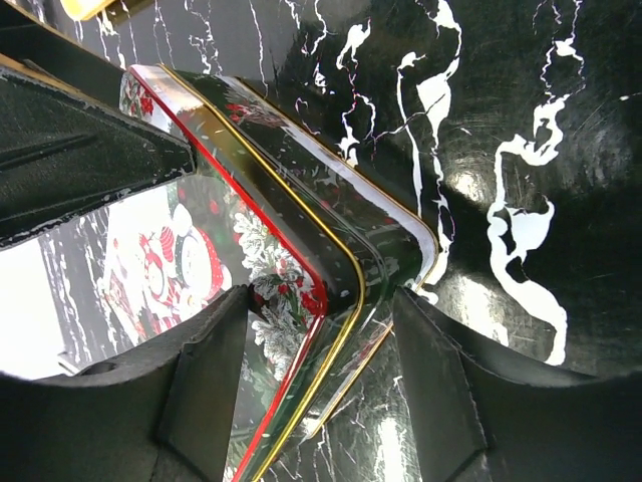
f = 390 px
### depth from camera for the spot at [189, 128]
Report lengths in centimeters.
15.8 centimeters, roughly.

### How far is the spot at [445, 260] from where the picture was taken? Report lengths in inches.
That's 6.6 inches.

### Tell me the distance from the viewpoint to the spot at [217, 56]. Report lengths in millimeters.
Roughly 238 millimeters from the viewpoint.

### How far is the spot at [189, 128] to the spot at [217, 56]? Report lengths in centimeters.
That's roughly 10.6 centimeters.

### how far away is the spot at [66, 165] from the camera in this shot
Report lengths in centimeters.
13.2 centimeters or so.

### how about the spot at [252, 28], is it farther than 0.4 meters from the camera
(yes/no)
no

